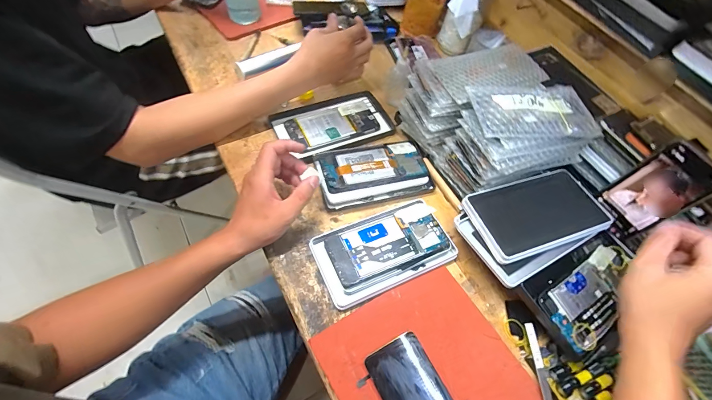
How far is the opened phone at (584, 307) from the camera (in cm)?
41.6
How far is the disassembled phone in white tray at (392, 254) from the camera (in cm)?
44.5
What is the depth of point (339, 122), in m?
0.551
